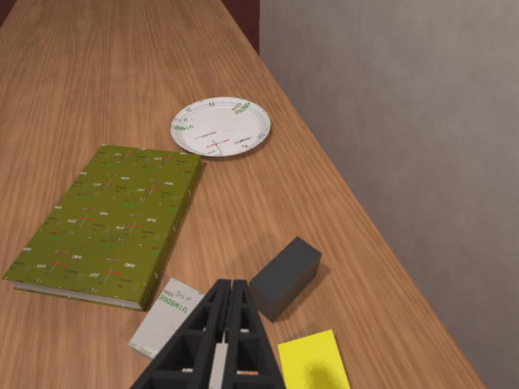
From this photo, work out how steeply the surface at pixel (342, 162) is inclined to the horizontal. ~90 deg
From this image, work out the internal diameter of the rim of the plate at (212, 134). ~15.6 centimetres
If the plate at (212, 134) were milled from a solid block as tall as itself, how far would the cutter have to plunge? ~1.3 centimetres
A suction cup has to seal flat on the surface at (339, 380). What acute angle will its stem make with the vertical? ~22 deg
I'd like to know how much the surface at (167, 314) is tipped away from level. ~14 deg
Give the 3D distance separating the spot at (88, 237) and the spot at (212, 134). ~24.6 centimetres
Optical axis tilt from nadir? ~42 deg
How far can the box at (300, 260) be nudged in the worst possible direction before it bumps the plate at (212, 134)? ~17.9 centimetres
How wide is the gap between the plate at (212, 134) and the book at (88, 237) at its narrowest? ~0.8 centimetres
